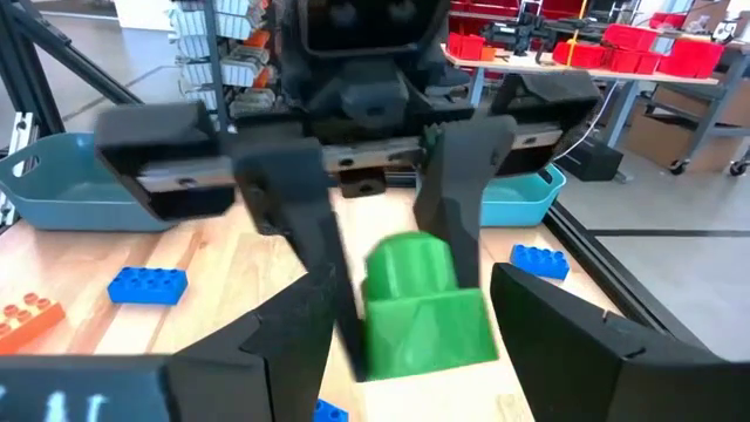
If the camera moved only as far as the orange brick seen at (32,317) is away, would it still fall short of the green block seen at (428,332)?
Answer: no
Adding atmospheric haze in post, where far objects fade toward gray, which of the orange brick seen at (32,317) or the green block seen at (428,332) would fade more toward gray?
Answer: the orange brick
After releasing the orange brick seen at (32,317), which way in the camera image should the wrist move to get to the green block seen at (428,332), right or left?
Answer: right
